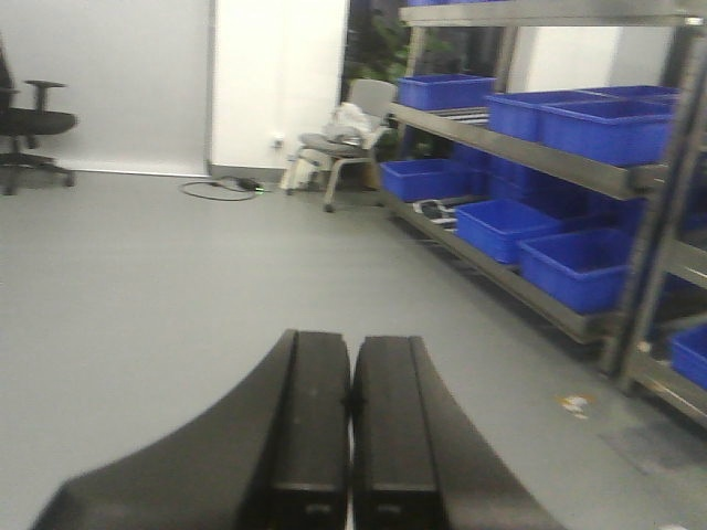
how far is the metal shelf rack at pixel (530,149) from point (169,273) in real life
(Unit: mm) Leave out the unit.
1609

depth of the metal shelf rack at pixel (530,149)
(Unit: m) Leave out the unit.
2.195

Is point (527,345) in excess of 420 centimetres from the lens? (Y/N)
N.

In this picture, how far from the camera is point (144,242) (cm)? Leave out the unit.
272.3

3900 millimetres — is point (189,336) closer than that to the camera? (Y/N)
Y.

